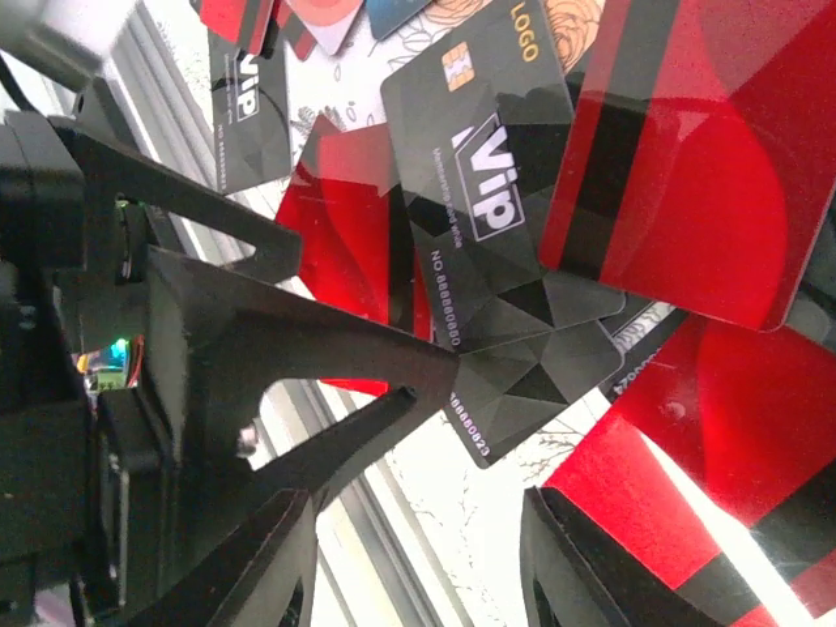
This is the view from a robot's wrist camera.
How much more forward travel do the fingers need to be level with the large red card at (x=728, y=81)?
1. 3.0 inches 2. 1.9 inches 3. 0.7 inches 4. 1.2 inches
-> 2. 1.9 inches
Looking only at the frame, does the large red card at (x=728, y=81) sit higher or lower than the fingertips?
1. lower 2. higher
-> 2. higher
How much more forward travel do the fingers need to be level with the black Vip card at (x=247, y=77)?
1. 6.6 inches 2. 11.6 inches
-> 1. 6.6 inches
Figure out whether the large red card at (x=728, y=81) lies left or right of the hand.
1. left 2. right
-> 2. right
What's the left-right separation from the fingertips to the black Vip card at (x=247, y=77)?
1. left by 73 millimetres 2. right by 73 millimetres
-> 1. left by 73 millimetres
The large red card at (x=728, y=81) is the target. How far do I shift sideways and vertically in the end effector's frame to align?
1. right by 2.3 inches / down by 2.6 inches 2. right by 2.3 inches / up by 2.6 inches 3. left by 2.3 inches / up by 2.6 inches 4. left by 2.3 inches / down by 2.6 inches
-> 2. right by 2.3 inches / up by 2.6 inches
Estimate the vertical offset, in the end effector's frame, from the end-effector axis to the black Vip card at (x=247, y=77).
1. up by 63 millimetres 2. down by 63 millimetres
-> 1. up by 63 millimetres
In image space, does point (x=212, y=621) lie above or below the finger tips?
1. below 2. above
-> 1. below
